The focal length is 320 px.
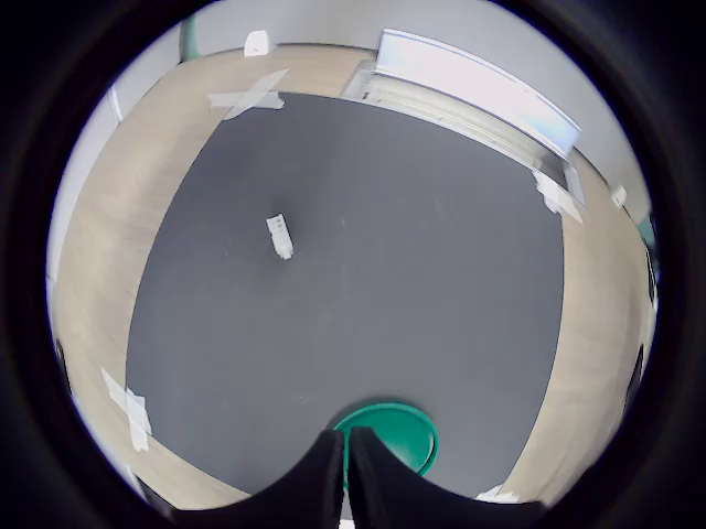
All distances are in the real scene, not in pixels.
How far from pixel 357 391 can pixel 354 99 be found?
0.927ft

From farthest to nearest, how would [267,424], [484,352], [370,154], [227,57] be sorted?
[227,57] > [370,154] > [484,352] > [267,424]

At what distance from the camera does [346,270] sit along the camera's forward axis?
23.0cm

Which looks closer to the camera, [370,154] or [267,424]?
[267,424]

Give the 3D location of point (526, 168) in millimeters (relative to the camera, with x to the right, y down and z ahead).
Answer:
(199, -123, 285)

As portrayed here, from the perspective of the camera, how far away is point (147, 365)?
0.623 ft

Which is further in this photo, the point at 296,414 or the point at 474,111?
the point at 474,111

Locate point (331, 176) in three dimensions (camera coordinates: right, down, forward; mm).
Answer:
(-21, -81, 252)

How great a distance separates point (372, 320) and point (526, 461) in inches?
9.39

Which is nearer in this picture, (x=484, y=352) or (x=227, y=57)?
(x=484, y=352)

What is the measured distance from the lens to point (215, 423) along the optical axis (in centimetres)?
18.7

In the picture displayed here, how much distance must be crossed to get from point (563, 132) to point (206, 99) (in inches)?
19.68

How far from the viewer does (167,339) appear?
0.656ft

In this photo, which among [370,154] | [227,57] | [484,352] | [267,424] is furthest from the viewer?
[227,57]

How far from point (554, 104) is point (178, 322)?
0.520 m

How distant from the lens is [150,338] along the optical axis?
198mm

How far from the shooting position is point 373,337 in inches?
8.62

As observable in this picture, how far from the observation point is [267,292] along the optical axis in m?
0.220

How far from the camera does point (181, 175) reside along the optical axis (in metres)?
0.243

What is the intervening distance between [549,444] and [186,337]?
379 mm

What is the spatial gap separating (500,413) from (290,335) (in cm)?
18.6

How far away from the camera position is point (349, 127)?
271 mm

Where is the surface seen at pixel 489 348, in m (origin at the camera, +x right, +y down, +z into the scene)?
(0.107, 0.061, 0.224)
